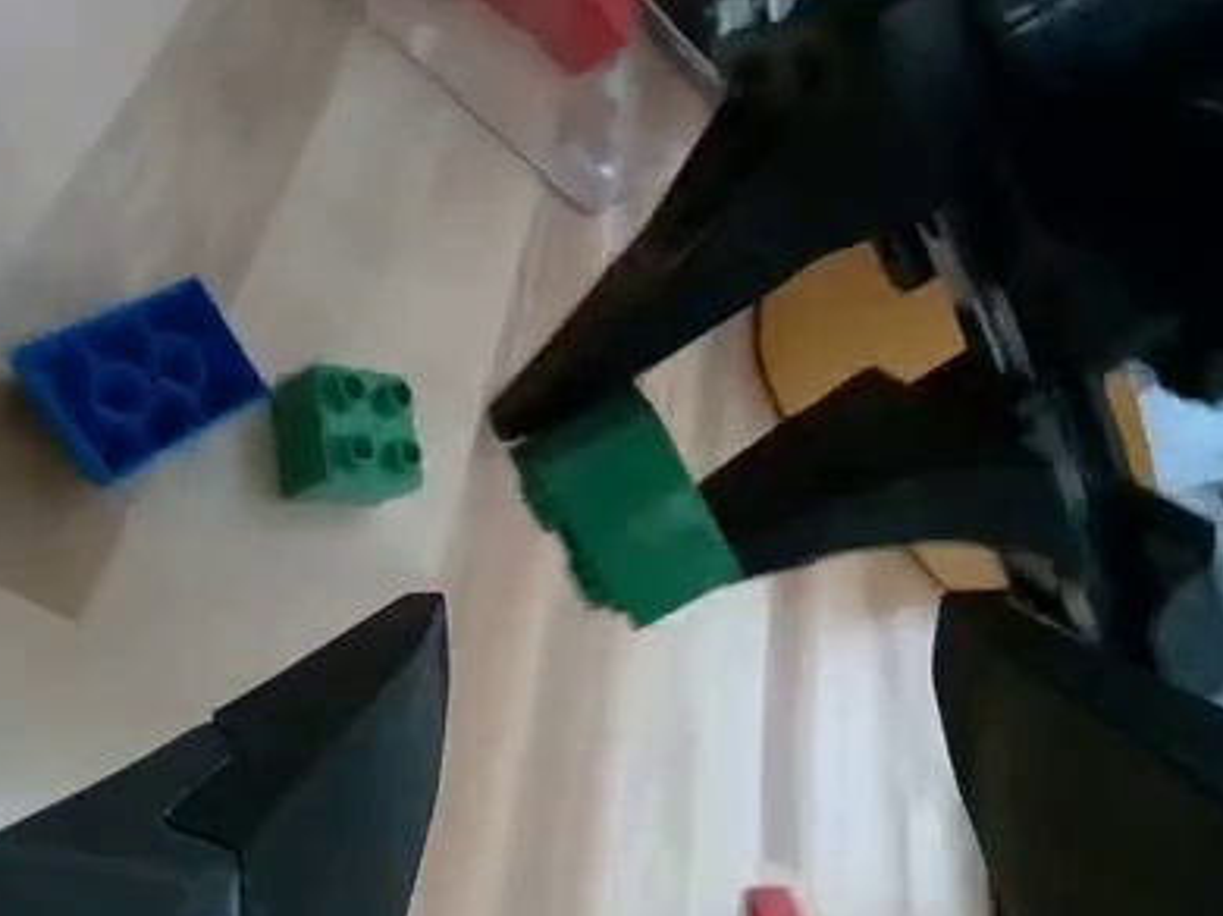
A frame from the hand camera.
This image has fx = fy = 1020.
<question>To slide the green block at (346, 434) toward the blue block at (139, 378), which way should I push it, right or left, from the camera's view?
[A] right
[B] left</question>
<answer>[B] left</answer>
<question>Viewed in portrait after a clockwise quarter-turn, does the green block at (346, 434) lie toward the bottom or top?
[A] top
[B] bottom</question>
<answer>[A] top</answer>
